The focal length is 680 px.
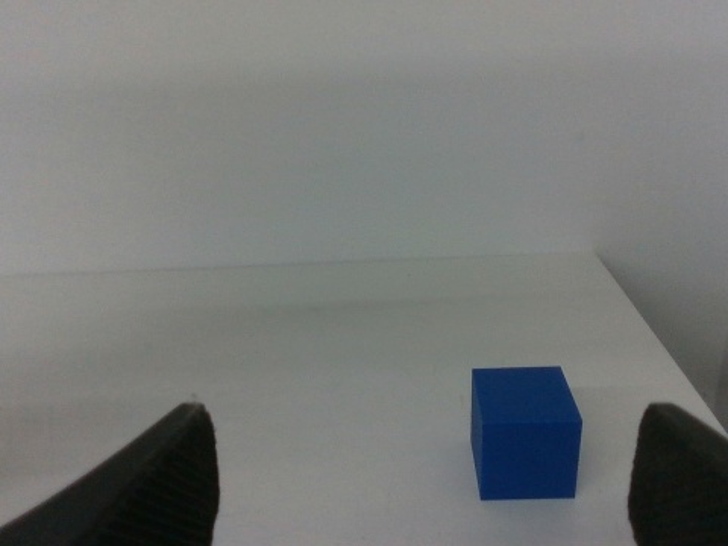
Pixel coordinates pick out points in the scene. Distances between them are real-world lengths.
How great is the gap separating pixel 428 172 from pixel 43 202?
13.91 inches

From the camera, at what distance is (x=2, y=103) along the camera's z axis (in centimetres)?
59.8

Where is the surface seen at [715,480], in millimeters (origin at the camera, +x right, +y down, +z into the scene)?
(47, 28, 91)

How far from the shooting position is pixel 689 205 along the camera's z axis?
2.089ft

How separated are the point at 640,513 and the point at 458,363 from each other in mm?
377

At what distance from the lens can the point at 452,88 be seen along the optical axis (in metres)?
0.590

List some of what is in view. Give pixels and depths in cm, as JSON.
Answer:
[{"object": "blue cube", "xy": [525, 433], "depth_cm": 33.7}]

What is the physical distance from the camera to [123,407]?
0.460 metres

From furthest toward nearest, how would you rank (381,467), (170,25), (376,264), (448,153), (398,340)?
(376,264), (448,153), (170,25), (398,340), (381,467)

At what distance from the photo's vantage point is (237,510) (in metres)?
0.364

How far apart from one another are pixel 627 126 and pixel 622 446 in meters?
0.321

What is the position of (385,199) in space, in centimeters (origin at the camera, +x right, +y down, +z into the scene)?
(2.0, -6.8, 63.4)

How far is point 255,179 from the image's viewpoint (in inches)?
24.66

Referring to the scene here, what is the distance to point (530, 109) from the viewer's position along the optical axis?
59.7 cm

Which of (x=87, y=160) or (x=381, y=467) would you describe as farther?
(x=87, y=160)

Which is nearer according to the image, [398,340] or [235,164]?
[398,340]

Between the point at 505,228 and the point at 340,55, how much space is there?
0.720 ft

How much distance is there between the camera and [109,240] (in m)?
0.652
